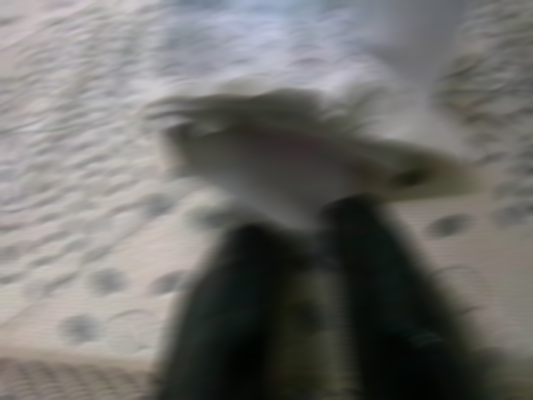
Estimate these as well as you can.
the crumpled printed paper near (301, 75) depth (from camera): 8.8 cm.
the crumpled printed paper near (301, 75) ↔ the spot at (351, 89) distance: 1.2 cm.
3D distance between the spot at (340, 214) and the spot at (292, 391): 4.1 cm.
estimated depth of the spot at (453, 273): 9.2 cm.
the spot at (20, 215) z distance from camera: 11.4 cm.
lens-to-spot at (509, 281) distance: 9.1 cm.
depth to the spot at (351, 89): 8.7 cm.
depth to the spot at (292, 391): 8.1 cm.
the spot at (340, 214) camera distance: 9.4 cm.
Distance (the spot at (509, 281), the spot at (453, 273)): 1.3 cm.
